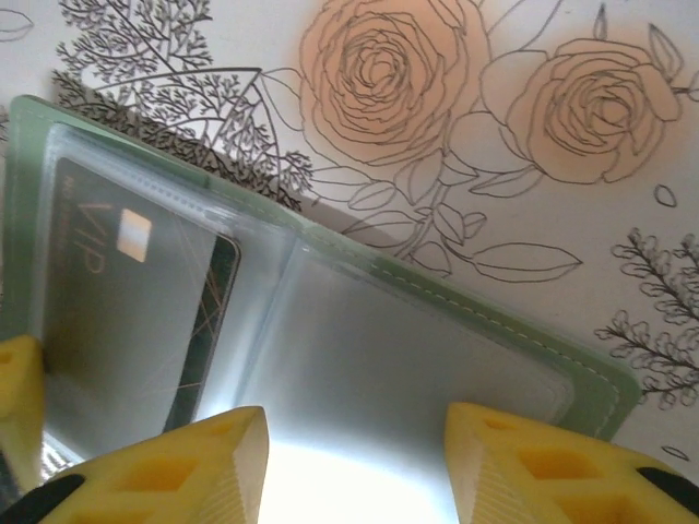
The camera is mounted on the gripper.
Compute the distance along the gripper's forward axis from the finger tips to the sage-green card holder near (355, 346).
0.012 m.
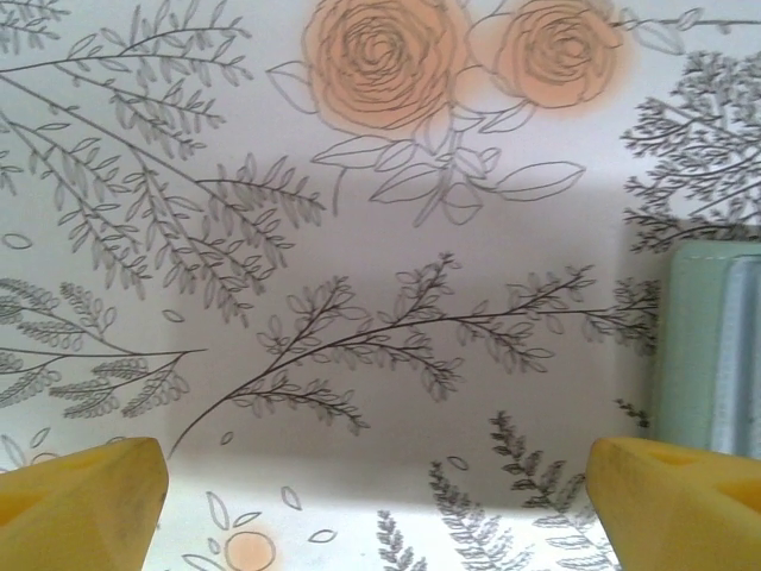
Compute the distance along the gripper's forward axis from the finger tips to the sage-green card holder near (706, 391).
0.009 m.
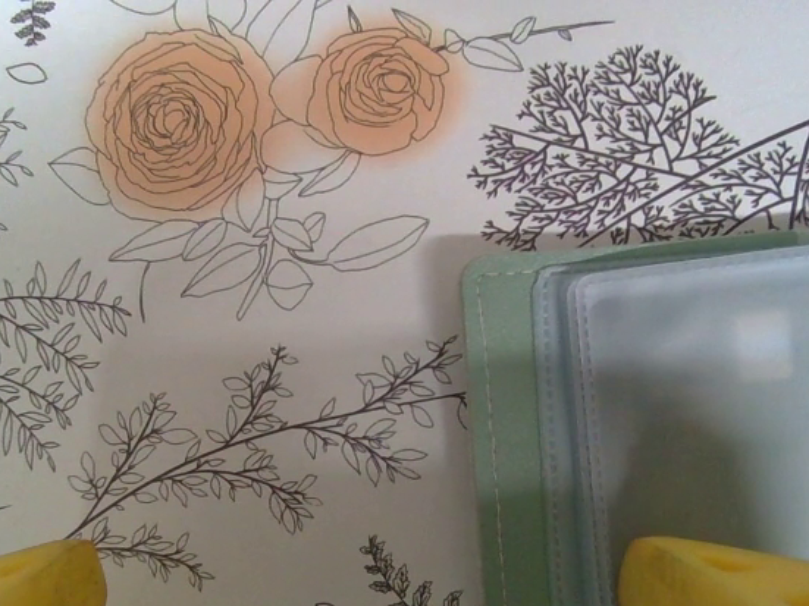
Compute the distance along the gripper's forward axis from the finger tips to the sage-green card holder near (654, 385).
0.013 m.
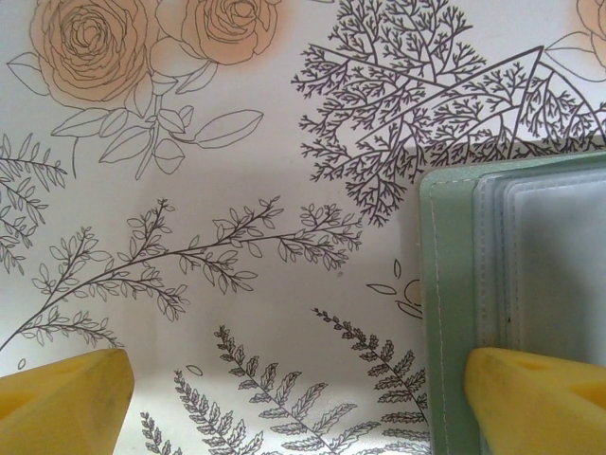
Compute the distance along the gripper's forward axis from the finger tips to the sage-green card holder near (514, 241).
0.011 m.
